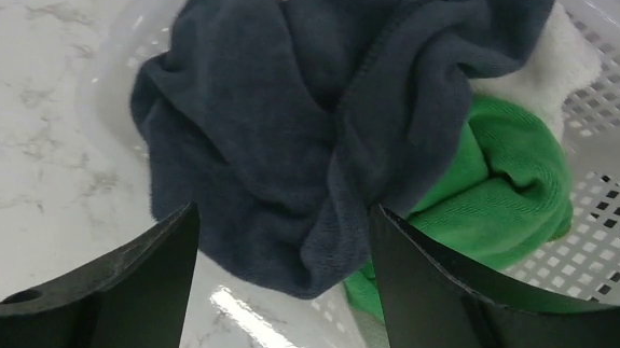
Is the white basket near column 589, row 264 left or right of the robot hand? right
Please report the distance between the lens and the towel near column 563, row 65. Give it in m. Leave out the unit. 0.228
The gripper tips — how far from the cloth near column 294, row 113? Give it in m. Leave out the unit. 0.110
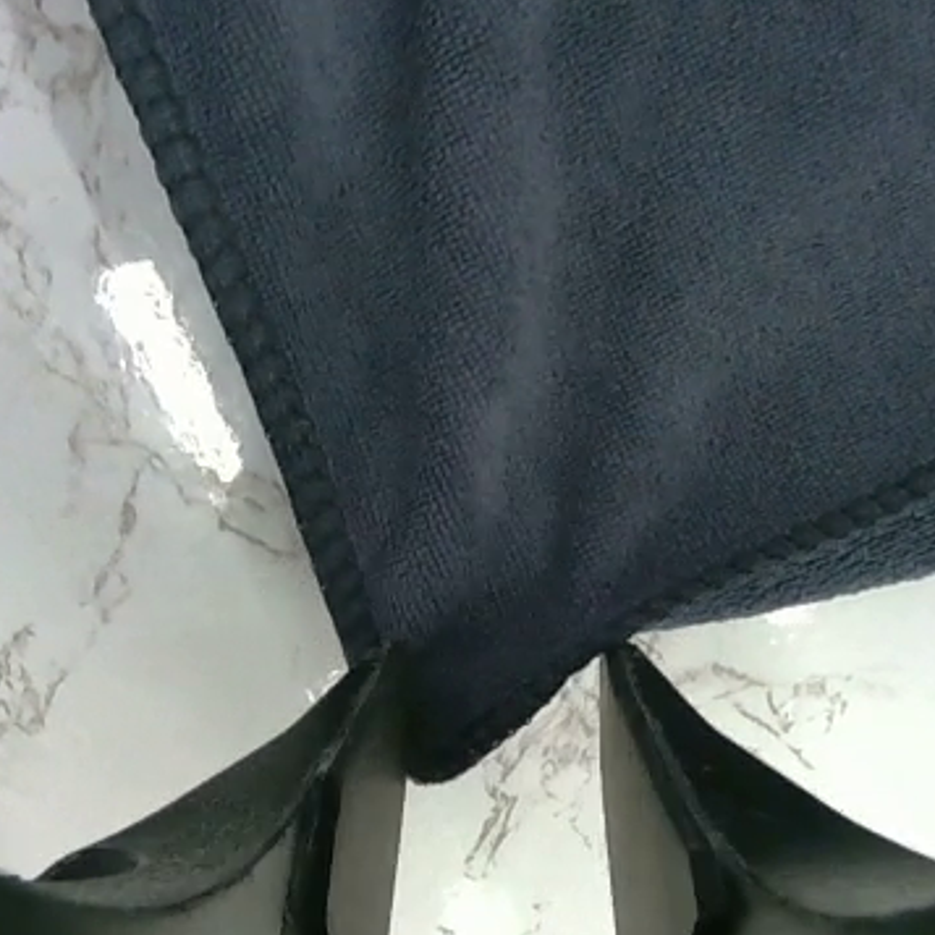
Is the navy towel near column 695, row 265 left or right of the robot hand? right
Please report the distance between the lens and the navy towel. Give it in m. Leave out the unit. 0.147
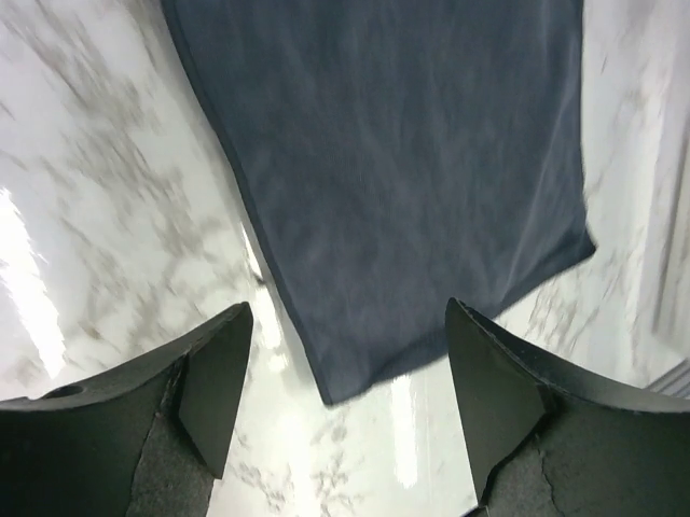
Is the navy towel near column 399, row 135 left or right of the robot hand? right
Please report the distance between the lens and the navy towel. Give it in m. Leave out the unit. 0.262
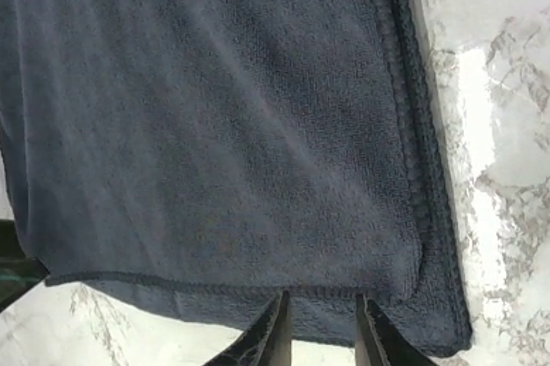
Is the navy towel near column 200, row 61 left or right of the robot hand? left
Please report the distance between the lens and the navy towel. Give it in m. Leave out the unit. 0.233
